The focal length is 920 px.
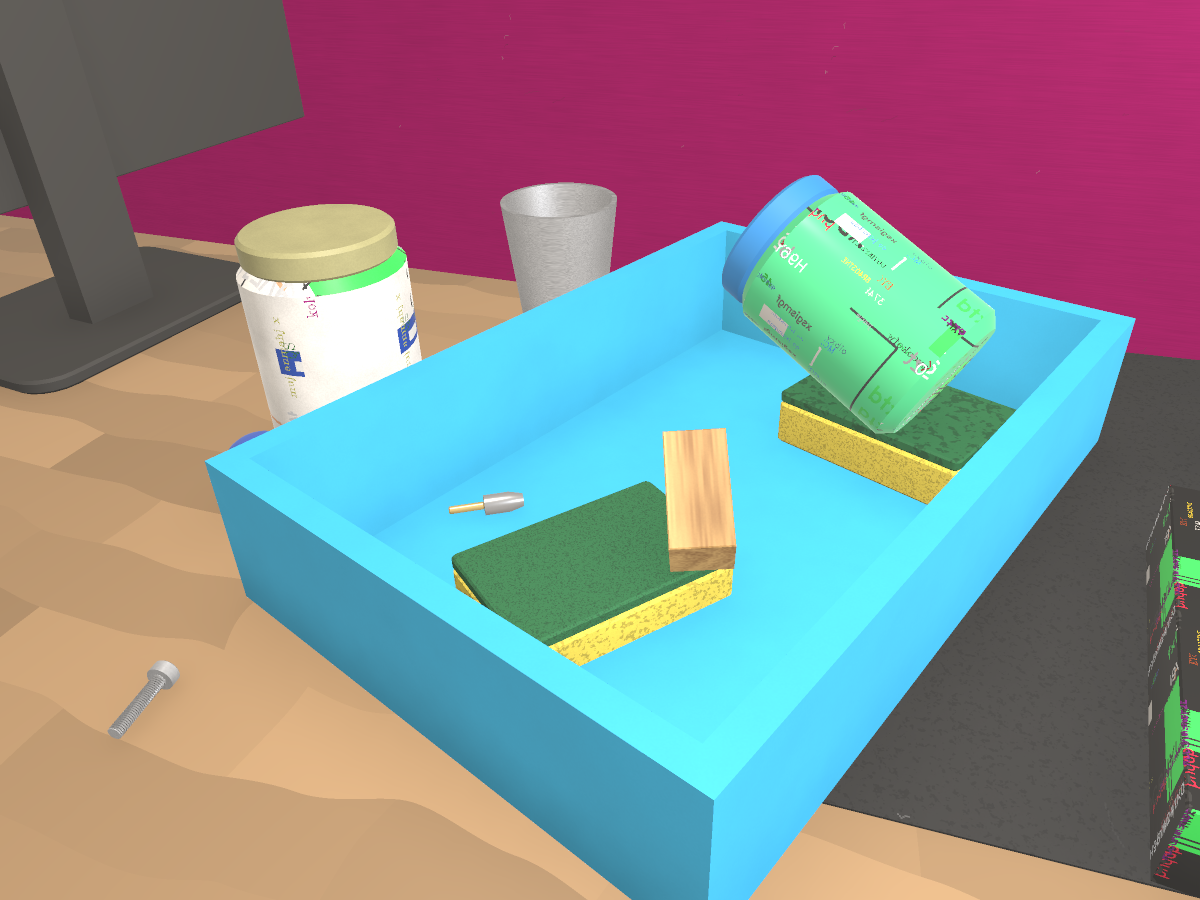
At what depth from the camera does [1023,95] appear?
2.422 ft

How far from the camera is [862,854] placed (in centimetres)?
30.9

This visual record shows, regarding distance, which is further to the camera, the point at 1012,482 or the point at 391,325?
the point at 391,325

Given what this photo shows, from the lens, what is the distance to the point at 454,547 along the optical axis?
0.449 meters

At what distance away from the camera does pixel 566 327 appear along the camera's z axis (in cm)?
51.8

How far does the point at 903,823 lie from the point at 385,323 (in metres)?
0.324

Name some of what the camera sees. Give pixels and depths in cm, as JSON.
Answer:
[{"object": "jar", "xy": [855, 302], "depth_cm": 42.0}, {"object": "cup", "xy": [558, 242], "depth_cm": 58.1}]

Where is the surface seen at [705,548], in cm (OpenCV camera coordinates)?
(4.2, 3.9, 36.7)

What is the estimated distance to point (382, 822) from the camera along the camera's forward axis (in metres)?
0.325

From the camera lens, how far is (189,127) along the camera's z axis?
73.9 centimetres

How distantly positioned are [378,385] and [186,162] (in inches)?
32.21

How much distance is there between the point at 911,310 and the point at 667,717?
8.24 inches

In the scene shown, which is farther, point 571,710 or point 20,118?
point 20,118

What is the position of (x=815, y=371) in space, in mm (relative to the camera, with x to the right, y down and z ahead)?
(105, -38, 450)

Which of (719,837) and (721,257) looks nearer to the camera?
(719,837)

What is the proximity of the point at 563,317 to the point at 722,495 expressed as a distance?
0.180 metres

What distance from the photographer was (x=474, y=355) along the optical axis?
47.0 cm

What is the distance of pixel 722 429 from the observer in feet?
1.281
